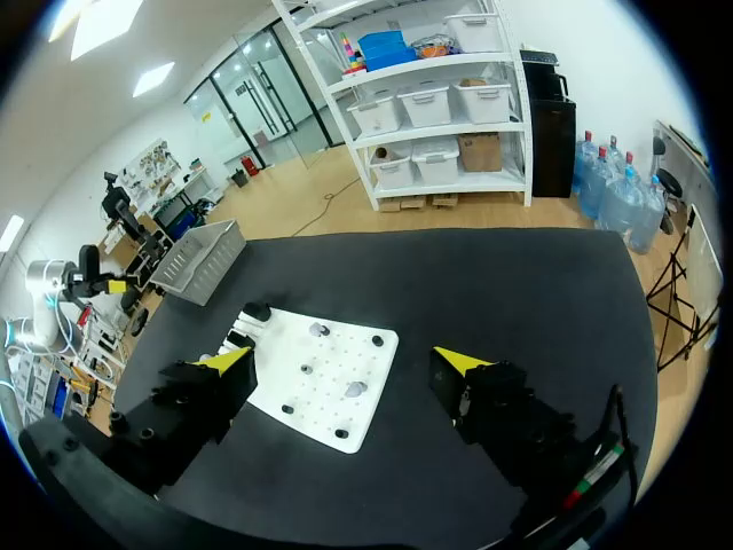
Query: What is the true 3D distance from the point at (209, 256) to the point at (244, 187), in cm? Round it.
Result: ~384 centimetres
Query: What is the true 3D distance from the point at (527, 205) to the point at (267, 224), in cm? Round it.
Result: ~234 centimetres
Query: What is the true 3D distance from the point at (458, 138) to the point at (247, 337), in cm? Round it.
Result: ~159 centimetres
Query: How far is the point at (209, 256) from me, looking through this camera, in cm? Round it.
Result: ~51 centimetres
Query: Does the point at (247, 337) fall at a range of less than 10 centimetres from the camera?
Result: no
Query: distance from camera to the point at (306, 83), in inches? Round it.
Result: ~103 inches
